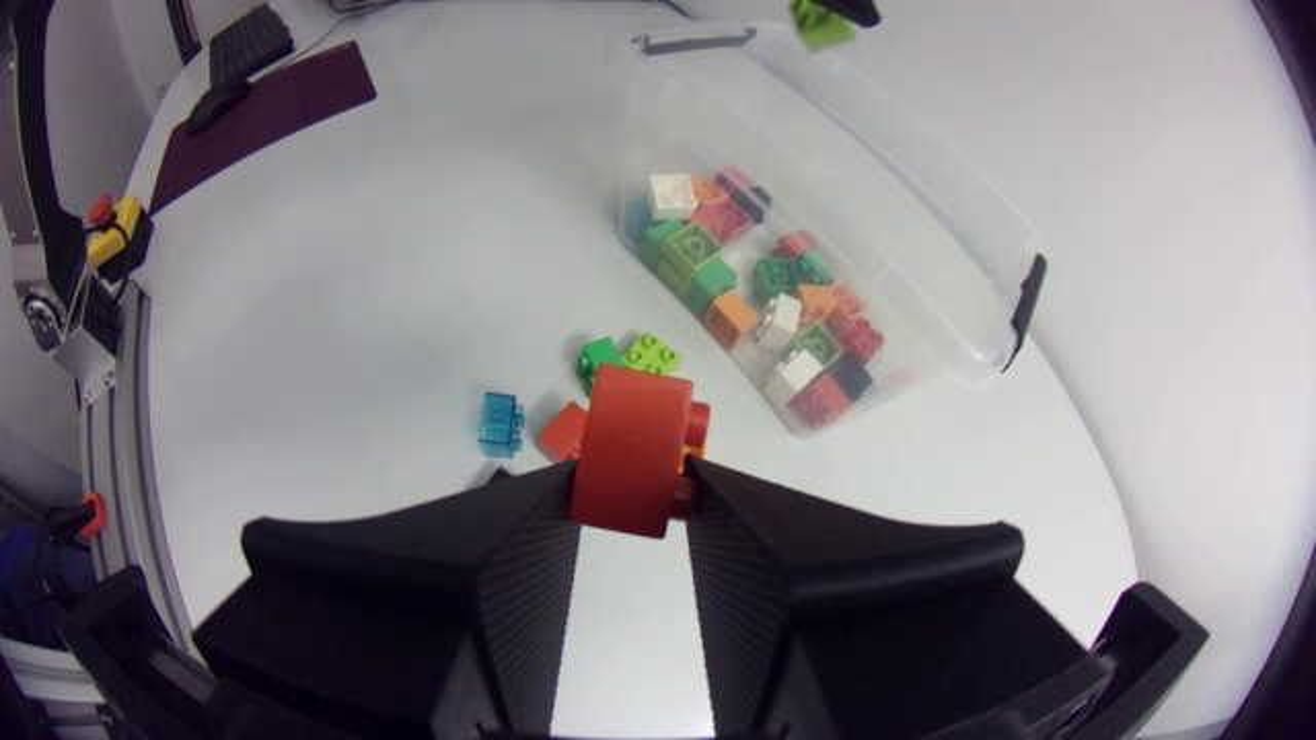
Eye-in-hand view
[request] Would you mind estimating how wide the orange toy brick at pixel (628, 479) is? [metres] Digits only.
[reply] 0.018
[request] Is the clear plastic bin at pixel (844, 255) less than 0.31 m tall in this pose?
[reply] yes
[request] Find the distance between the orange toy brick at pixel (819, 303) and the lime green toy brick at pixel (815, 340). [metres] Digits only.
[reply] 0.028
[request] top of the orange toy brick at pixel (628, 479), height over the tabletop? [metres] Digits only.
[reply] 0.212
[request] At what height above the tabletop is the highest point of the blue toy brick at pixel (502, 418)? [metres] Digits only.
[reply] 0.031
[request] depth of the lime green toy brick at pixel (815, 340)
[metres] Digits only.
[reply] 0.256
